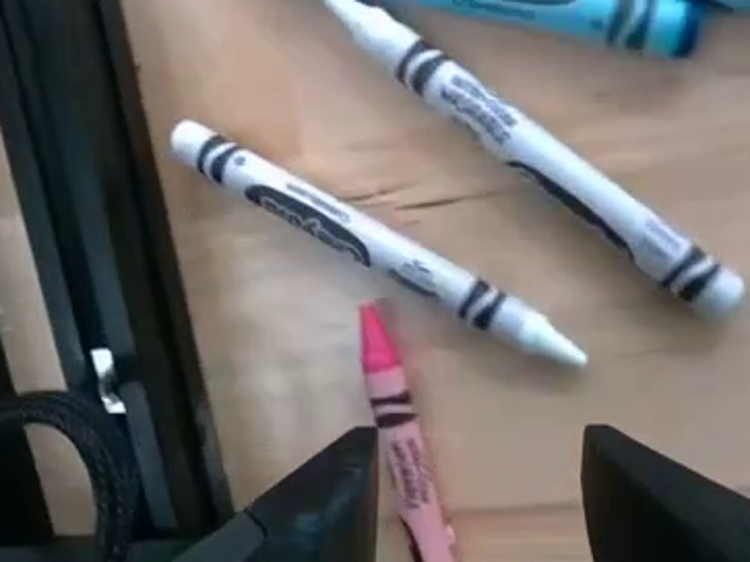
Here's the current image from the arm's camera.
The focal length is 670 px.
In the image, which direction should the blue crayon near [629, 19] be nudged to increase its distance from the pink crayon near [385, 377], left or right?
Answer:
Right
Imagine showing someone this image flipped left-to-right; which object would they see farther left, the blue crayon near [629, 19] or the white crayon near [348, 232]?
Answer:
The blue crayon
